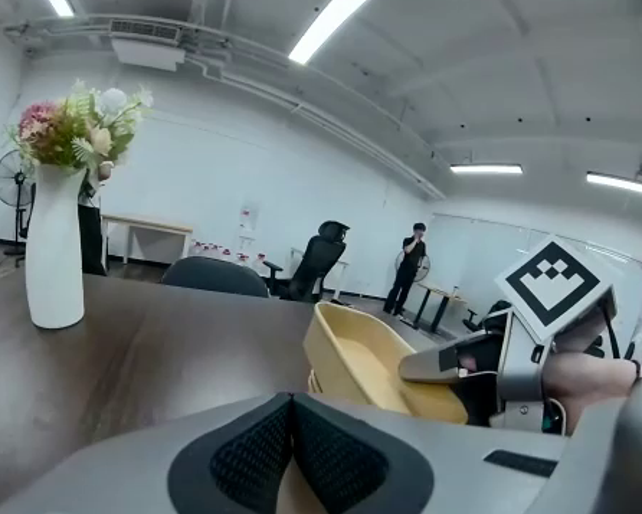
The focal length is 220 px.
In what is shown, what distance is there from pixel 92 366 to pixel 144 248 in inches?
121.11

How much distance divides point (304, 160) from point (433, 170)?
3016 millimetres

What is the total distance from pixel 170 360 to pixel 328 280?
3.677 m

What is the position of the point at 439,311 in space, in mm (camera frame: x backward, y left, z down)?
(-3698, -2167, 930)

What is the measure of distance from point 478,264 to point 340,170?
119.75 inches

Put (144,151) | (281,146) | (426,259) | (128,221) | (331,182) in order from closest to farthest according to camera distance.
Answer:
(128,221), (144,151), (281,146), (331,182), (426,259)

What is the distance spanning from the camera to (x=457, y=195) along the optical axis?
4427 mm

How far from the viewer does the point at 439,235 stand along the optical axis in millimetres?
4580

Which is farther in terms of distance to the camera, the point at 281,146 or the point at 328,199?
the point at 328,199

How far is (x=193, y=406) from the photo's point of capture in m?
0.174

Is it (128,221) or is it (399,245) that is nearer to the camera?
(128,221)

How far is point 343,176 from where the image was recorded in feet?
12.110

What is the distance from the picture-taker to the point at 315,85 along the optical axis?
9.580ft

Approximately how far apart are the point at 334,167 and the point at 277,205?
119.5cm

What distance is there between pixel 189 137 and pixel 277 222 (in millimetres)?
1707

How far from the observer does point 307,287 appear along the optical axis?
72.59 inches

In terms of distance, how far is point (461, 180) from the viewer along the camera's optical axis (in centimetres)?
439.4

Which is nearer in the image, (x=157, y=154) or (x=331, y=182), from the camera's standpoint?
(x=157, y=154)

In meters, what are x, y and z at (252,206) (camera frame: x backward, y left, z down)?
(-2.995, 0.954, -0.737)

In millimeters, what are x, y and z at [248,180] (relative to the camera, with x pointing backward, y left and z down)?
(-2915, 991, -1097)

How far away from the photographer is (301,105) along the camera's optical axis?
263.9cm

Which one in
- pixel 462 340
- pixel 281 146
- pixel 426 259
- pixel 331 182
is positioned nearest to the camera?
pixel 462 340

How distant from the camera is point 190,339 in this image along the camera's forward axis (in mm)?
289
